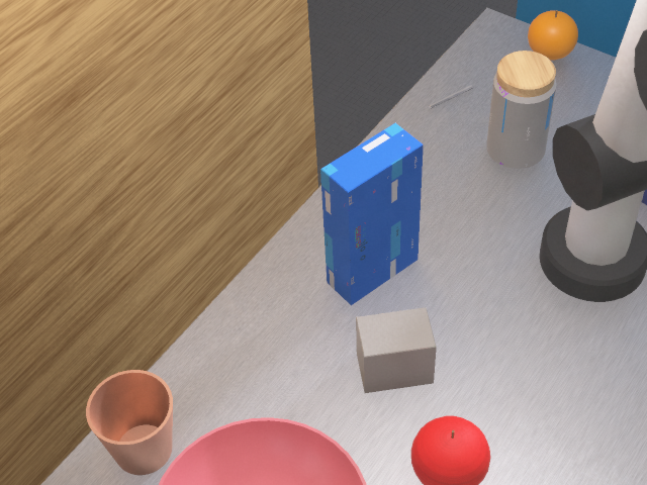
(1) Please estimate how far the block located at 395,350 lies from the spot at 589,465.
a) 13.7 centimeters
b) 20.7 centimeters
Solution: b)
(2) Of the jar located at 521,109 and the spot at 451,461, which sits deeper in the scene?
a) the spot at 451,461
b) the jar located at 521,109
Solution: b)
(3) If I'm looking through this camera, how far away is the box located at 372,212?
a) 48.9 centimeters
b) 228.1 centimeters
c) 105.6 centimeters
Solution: c)
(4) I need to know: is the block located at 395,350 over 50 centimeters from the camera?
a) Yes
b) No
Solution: a)
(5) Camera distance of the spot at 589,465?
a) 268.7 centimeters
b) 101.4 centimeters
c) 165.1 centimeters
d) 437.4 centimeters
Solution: b)
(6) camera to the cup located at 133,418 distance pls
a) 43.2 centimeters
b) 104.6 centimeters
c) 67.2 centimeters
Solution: b)
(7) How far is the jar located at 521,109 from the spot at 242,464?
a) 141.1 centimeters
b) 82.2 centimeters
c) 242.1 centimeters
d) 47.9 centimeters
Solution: d)
